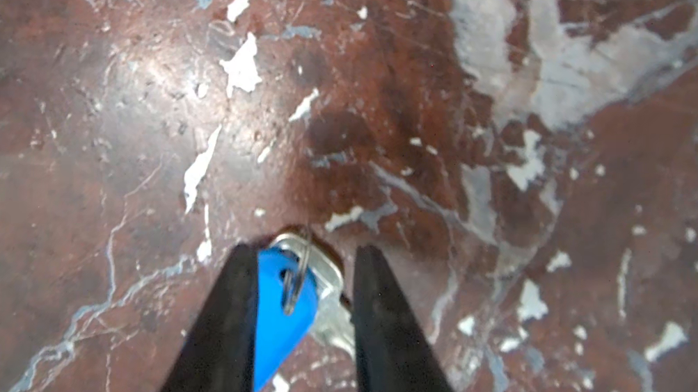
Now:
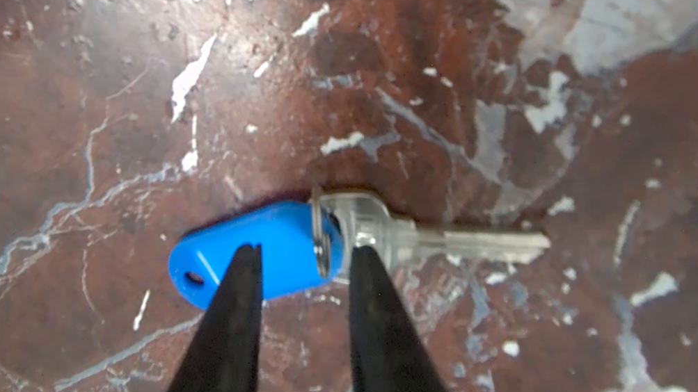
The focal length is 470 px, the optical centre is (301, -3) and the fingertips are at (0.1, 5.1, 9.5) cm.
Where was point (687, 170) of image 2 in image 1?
[667, 214]
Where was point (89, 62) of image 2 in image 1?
[108, 162]
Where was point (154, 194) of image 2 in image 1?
[173, 288]
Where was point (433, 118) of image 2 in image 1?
[424, 186]
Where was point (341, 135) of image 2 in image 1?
[342, 211]
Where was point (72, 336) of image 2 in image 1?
out of view
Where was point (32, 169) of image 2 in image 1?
[56, 273]
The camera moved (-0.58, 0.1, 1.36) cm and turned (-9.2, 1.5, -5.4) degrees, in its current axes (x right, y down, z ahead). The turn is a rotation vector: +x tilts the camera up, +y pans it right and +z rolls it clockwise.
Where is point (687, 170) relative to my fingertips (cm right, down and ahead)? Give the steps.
Match in image 1: (667, 214)
Lens distortion: small
Corrected for the turn = (667, 214) rotated by (9.2, -1.5, 5.4) degrees = (609, 155)
Parallax in x = 609 - 687 = -78 px
Pixels from centre = 609 - 301 = 308 px
Depth = (focal length × move right - pixels from centre × move ahead) / parallax = (470 × (-0.58) - 308 × 1.36) / (-78) = (-272.6 - 418.88) / (-78) = -691.48 / (-78) = 8.9 cm
Right of the camera ≈ 7.3 cm
Down from the camera ≈ 3.0 cm
Offset = (right, down, depth) - fingertips = (7.3, 3.0, 8.9) - (0.1, 5.1, 9.5) = (7.2, -2.1, -0.6) cm
Would closing now pinch that exact spot? no
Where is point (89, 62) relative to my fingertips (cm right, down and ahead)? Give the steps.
Match in image 1: (108, 162)
Lens distortion: small
Corrected for the turn = (108, 162) rotated by (9.2, -1.5, 5.4) degrees = (90, 64)
Parallax in y = 64 - 62 = 2 px, too small to triangulate
Depth by eye ≈ 11.2 cm
Right of the camera ≈ -5.1 cm
Down from the camera ≈ 1.4 cm
Offset = (right, down, depth) - fingertips = (-5.1, 1.4, 11.2) - (0.1, 5.1, 9.5) = (-5.2, -3.7, 1.7) cm
Would closing now pinch that exact spot? no
